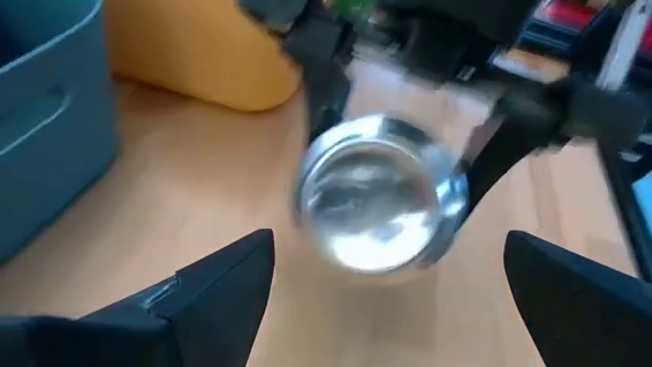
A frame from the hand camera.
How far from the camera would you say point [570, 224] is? 12.8 inches
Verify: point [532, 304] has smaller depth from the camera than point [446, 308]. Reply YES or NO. YES
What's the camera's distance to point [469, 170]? 6.7 inches
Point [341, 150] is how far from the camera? 5.4 inches
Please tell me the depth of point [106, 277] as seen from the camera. 9.2 inches
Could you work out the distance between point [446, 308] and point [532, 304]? 7.3 inches
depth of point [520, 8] 4.9 inches
